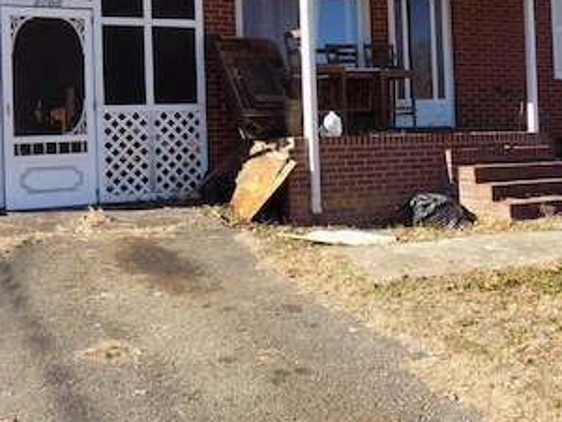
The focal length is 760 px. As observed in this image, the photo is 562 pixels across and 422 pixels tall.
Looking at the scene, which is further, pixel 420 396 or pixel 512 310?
pixel 512 310

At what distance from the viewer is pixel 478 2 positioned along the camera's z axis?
402 inches

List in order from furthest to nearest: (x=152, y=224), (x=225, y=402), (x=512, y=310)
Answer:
(x=152, y=224) > (x=512, y=310) > (x=225, y=402)

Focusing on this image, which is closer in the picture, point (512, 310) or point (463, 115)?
point (512, 310)

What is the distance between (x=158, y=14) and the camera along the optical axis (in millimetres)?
8604

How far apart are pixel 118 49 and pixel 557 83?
6.26 meters

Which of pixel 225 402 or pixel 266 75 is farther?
pixel 266 75

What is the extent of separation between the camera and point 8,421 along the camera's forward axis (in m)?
3.33

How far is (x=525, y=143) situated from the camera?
8.61 m

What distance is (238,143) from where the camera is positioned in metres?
8.91

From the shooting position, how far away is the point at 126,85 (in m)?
8.52

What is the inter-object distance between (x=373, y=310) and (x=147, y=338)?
1.34 m

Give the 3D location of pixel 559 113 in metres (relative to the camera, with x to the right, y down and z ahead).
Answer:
(4.05, -1.41, 10.78)

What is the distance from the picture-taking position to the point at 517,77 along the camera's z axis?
34.6ft

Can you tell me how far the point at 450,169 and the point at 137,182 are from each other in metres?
3.43

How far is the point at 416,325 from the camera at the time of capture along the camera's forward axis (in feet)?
14.4

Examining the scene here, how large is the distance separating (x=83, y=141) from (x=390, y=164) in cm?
330

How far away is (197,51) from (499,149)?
3606 millimetres

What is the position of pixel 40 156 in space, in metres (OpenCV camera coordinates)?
(-2.51, -0.59, 8.21)

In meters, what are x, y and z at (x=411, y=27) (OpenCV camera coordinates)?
(1.75, -2.46, 9.98)

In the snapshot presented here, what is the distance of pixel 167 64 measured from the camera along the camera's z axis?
8672 millimetres

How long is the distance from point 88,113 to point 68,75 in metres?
0.47

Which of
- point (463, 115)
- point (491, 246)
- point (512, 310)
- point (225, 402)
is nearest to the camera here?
point (225, 402)
